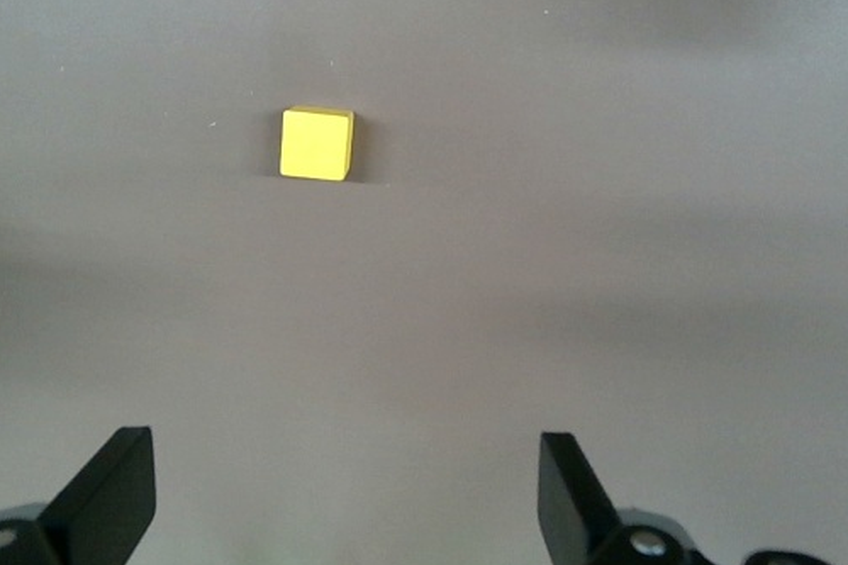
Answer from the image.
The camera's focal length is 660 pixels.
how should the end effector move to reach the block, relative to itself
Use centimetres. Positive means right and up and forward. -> (-4.6, 6.9, 34.2)
